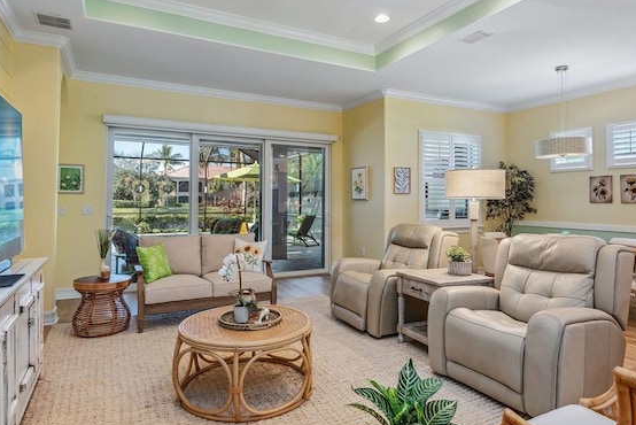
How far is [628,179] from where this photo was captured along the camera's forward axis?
213 inches

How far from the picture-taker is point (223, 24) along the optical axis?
417 cm

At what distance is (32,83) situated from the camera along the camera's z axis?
12.7 ft

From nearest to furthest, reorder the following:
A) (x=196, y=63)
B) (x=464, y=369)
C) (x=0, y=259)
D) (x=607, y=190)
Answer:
(x=0, y=259) < (x=464, y=369) < (x=196, y=63) < (x=607, y=190)

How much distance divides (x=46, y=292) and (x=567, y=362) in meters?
4.51

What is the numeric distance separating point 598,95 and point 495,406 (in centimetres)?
532

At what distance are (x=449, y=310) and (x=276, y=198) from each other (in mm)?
4214

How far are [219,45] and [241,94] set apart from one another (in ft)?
6.14

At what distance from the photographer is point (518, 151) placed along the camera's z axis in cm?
692

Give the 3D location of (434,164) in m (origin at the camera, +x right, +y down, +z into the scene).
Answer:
(1.89, -0.77, 6.40)

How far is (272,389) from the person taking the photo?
2.59 meters

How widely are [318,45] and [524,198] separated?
4.34 meters

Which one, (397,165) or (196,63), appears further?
(397,165)

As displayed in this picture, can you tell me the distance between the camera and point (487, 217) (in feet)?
22.9

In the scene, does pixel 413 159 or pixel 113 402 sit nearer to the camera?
pixel 113 402

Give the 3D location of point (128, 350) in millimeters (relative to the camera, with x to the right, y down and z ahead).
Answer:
(-1586, 1156, 3297)

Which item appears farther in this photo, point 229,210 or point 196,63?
point 229,210

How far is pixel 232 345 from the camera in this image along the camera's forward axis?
2.23 m

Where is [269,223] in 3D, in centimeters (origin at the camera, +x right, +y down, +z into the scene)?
(-79, 18, 642)

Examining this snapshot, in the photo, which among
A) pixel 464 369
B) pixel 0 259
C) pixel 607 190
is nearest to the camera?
pixel 0 259

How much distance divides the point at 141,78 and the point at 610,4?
527 centimetres

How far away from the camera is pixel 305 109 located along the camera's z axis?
6.69 meters

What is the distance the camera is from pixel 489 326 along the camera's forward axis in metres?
2.46
